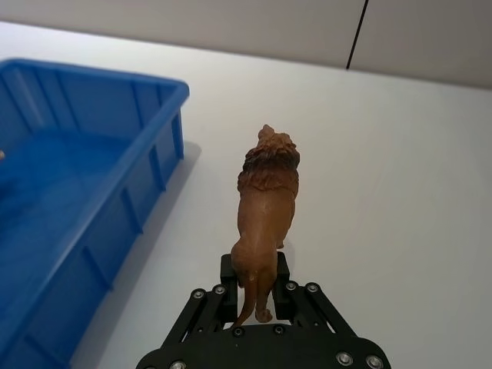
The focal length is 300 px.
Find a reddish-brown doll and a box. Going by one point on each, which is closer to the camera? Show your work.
Reddish-brown doll: at (265, 204), depth ≈ 15.5 cm
Box: at (77, 177), depth ≈ 27.0 cm
Depths: 15.5 < 27.0
Closer: reddish-brown doll
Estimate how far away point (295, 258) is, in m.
0.23
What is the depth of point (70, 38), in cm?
49.5
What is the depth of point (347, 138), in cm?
34.8
